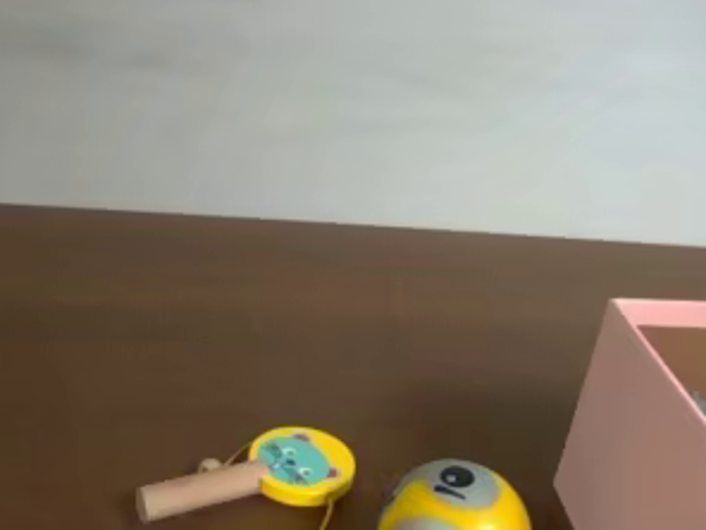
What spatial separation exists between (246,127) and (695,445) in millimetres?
413

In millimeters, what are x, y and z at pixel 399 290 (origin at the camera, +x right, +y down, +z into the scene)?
(32, 18, 534)

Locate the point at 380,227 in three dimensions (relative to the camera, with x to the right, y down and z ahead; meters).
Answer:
(0.022, -0.028, 0.624)

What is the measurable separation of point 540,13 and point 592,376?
32.3cm

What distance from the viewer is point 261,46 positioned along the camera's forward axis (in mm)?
564

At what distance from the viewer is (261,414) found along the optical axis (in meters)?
0.40

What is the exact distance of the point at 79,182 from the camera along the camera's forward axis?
595mm

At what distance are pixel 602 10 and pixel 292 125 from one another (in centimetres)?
23.8

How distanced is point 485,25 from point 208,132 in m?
0.22

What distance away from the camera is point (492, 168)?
0.62 m

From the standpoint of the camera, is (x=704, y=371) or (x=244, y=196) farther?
(x=244, y=196)

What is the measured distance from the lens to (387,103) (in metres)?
0.59

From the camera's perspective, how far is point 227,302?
0.49 m

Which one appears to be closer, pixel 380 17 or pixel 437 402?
pixel 437 402

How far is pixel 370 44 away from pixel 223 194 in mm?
159

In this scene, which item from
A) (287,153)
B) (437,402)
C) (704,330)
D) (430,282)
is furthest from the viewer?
(287,153)

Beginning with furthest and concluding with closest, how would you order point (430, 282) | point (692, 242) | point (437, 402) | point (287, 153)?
point (692, 242) → point (287, 153) → point (430, 282) → point (437, 402)

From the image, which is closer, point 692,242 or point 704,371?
point 704,371

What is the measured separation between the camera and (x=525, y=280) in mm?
565

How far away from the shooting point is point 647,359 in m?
0.30

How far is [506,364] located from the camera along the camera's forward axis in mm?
462

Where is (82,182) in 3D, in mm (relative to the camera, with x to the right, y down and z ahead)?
(-207, -62, 596)

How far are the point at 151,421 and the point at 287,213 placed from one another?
0.27m
